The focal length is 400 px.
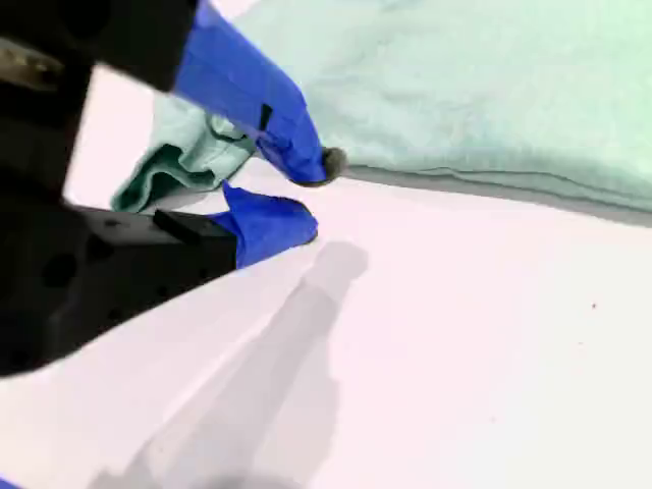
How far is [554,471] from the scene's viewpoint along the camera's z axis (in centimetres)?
10.1

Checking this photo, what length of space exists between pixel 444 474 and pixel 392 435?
17mm

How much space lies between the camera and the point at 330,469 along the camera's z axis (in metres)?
0.118

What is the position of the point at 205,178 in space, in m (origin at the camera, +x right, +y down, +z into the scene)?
(-0.059, -0.034, 0.191)

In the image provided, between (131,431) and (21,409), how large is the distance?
5.5 centimetres

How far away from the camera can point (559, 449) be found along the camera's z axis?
10.3 cm

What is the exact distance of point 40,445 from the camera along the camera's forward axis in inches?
5.87

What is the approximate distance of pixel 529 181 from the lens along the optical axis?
14.3 cm

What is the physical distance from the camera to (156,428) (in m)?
0.142

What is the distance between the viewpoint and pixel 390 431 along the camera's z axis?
118 mm

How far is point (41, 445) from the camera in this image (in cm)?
14.9

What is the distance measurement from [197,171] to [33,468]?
5.21 inches

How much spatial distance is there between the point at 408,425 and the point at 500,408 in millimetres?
27

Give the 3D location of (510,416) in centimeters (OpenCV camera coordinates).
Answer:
(5.0, 4.6, 11.0)

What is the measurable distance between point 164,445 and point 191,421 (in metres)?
0.012

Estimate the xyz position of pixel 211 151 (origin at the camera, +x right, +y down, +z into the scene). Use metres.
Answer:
(-0.056, -0.047, 0.191)

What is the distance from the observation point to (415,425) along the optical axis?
116 mm
